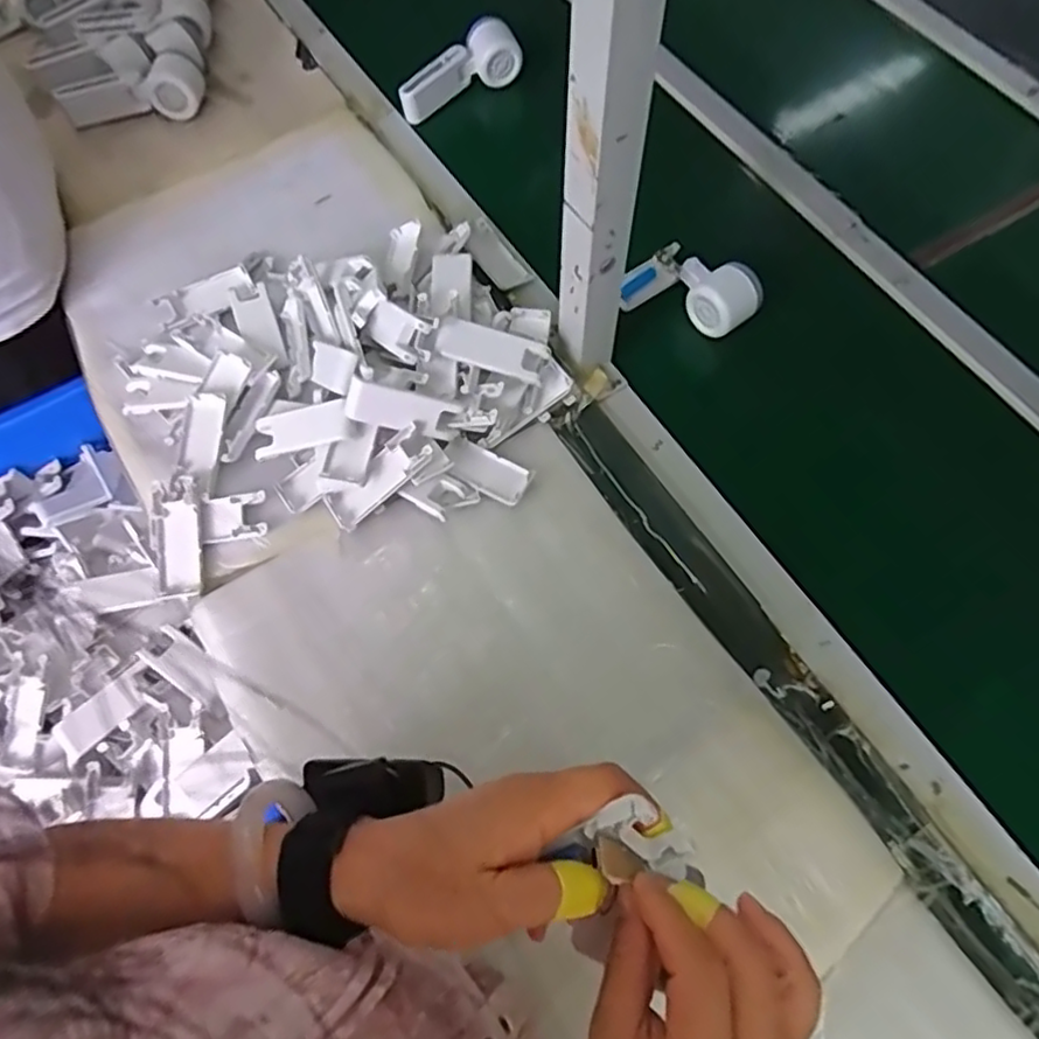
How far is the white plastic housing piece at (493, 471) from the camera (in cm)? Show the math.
Edge pixels: (444, 449), (525, 491)
Actual span ~ 8.3 cm
Span in pixels = sqrt((525 - 444)**2 + (491 - 449)**2) = 91 px
Focal length ~ 700 px
Distance = focal length * actual span / span in pixels = 700 * 8.3 / 91 = 63.8 cm
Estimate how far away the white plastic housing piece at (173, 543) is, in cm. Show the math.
Edge pixels: (174, 477), (177, 595)
Actual span ~ 10.5 cm
Span in pixels = sqrt((177 - 174)**2 + (595 - 477)**2) = 118 px
Distance = focal length * actual span / span in pixels = 700 * 10.5 / 118 = 62.3 cm
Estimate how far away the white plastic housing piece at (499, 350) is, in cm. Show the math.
Edge pixels: (436, 332), (543, 365)
Actual span ~ 10.3 cm
Span in pixels = sqrt((543 - 436)**2 + (365 - 332)**2) = 112 px
Distance = focal length * actual span / span in pixels = 700 * 10.3 / 112 = 64.4 cm
